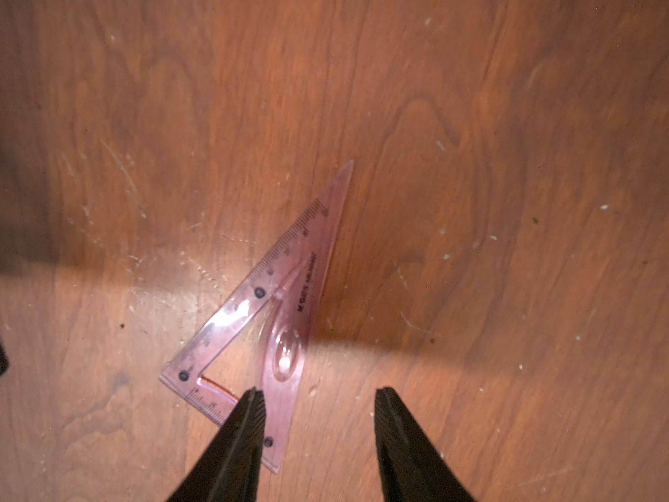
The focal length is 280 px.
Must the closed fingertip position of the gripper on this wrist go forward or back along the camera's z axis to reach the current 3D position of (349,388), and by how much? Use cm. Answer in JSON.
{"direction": "forward", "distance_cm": 2.5}

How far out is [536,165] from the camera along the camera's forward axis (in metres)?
0.10

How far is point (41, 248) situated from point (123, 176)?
1.76 inches

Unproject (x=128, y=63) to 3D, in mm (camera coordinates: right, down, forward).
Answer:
(-69, -58, 90)

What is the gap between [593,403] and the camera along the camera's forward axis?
0.12 meters

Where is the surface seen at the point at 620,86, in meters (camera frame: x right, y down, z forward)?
(0.093, -0.050, 0.094)

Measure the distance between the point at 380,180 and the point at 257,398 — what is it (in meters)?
0.08

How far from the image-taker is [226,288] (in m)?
0.11

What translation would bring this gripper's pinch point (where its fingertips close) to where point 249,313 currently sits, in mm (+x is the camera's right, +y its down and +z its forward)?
(-31, -26, 16)

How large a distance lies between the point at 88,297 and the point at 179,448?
0.07m

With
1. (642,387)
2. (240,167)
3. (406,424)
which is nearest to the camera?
(406,424)

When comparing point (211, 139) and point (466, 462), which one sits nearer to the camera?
point (211, 139)

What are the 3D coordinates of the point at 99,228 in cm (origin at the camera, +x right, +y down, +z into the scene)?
(-8.9, -0.8, 10.3)

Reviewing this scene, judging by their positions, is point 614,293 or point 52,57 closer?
point 52,57

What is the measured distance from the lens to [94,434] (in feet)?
0.41

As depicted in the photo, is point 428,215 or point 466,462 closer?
point 428,215

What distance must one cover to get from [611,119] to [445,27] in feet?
0.20

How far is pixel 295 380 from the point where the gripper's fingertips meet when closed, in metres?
0.03

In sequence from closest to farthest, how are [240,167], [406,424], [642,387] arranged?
[406,424] < [240,167] < [642,387]

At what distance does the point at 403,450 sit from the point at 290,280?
0.06 m

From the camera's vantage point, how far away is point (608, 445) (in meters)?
0.13

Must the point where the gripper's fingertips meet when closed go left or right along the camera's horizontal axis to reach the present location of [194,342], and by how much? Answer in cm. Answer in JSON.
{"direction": "left", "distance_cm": 5.5}

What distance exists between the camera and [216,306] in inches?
4.39

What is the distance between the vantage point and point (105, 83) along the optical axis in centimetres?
9.1

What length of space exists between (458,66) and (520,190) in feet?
0.15

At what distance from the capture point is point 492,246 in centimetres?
10.7

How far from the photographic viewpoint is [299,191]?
3.97 inches
